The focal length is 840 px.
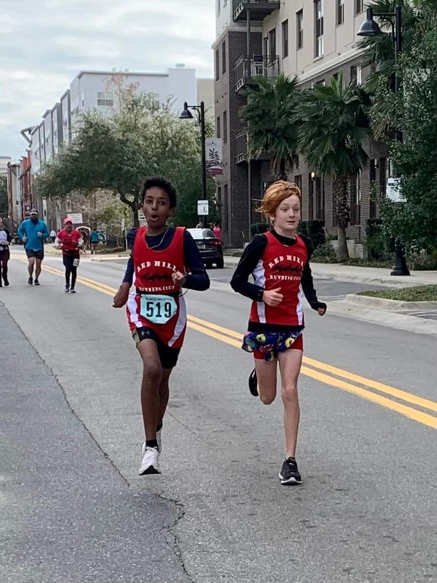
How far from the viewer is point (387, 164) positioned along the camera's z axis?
96.9 ft

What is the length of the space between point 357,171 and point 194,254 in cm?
2501

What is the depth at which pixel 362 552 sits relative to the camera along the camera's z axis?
4.02 m

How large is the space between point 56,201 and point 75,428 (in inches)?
2705

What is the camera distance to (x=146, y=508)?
186 inches

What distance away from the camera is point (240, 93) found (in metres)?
44.8

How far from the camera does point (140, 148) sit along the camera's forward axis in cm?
5184

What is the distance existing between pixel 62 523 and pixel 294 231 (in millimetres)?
2251

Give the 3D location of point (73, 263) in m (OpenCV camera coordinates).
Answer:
(-3.27, -0.63, 18.81)

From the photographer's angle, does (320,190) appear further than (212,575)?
Yes

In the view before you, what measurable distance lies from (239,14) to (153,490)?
4234 cm

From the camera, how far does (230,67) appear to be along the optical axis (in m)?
47.3

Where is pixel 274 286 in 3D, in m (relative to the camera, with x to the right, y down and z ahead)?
(0.35, -0.03, 5.26)

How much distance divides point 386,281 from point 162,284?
16361 millimetres

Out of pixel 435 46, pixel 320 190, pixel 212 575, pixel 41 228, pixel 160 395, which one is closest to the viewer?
pixel 212 575

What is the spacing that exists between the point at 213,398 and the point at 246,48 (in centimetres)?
4136

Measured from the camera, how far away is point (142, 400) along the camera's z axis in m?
5.29

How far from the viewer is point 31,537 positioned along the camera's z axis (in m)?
4.31

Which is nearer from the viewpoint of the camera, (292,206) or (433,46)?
(292,206)

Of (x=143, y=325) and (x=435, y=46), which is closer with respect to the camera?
(x=143, y=325)

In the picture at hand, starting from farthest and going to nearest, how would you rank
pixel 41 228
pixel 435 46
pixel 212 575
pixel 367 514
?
pixel 41 228
pixel 435 46
pixel 367 514
pixel 212 575

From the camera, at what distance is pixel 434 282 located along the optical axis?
64.1ft

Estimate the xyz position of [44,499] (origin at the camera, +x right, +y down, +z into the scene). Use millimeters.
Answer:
(-1031, 1230, 4945)
